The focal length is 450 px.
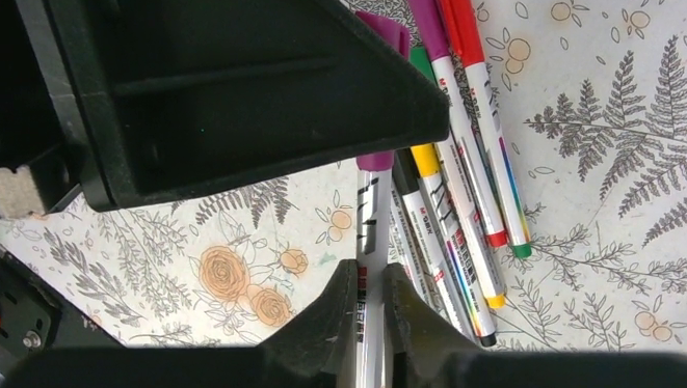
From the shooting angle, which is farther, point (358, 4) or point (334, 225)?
point (334, 225)

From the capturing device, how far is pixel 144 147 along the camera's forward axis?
97 mm

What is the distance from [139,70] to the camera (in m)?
0.095

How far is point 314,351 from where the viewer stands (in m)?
0.076

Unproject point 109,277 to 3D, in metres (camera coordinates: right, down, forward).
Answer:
(-0.178, 0.064, 0.353)

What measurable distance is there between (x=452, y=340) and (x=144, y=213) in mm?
295

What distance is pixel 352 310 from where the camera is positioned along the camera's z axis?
10.9 cm

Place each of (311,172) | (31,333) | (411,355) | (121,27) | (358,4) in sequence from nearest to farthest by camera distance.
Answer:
(411,355) → (121,27) → (358,4) → (311,172) → (31,333)

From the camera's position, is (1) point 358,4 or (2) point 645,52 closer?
(2) point 645,52

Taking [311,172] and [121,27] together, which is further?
[311,172]

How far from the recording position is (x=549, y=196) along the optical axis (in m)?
0.221

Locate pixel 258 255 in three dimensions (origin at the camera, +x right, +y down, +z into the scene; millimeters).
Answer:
(-55, 41, 297)

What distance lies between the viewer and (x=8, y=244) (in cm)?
39.2

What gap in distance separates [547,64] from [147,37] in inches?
7.21

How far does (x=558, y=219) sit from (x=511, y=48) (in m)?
0.089

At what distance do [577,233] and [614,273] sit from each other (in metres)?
0.027

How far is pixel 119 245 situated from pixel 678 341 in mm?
361

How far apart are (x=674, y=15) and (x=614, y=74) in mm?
32

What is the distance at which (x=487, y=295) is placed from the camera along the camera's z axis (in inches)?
9.18

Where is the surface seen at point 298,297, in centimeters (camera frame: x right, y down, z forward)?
(-2.8, 6.7, 29.0)

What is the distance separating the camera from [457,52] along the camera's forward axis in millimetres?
216

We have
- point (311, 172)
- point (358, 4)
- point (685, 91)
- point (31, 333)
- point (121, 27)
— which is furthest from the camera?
point (31, 333)

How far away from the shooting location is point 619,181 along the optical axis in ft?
0.681
